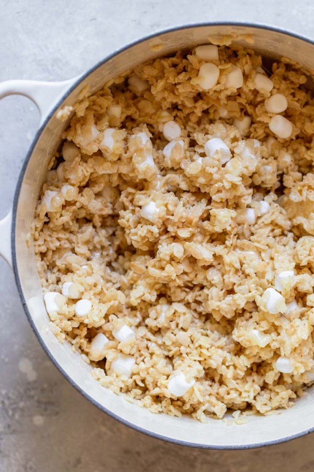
Query: How much is the width of the mini marshmallow at (273, 301)? Use a full sentence.
Result: The mini marshmallow at (273, 301) measures 0.012 meters across.
Query: distance from camera to the mini marshmallow at (273, 301)? Use a full sentence.
Result: The camera depth at the mini marshmallow at (273, 301) is 0.426 meters.
